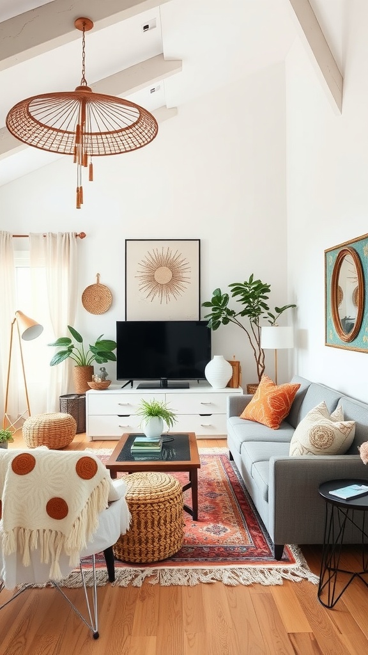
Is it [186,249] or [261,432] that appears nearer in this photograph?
[261,432]

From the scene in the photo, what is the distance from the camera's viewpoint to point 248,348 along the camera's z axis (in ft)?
19.1

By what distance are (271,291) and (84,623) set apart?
430 centimetres

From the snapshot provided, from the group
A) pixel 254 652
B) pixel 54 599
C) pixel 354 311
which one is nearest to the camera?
pixel 254 652

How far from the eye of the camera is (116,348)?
18.3ft

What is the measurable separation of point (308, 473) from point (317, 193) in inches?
111

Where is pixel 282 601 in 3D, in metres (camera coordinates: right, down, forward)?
(0.45, 1.26, 2.27)

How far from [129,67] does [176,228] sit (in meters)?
1.77

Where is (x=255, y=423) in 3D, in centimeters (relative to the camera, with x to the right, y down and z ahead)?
(60, 80, 412)

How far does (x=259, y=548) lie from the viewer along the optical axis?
2770 mm

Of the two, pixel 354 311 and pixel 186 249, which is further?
pixel 186 249

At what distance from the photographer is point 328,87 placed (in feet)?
12.2

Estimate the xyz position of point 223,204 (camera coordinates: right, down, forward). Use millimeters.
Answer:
(471, -1451, 5785)

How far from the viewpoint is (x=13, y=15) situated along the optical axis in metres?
3.11

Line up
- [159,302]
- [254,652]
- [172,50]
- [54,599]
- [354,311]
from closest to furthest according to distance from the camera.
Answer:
[254,652] → [54,599] → [354,311] → [172,50] → [159,302]

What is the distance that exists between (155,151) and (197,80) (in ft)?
2.96

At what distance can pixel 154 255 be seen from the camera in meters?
5.76

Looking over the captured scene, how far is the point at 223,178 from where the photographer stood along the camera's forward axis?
579 cm

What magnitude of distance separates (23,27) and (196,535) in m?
3.35

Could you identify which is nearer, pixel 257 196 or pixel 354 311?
pixel 354 311

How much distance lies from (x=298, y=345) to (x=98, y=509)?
365cm

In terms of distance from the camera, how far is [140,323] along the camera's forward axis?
218 inches

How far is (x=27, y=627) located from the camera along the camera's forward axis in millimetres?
2100
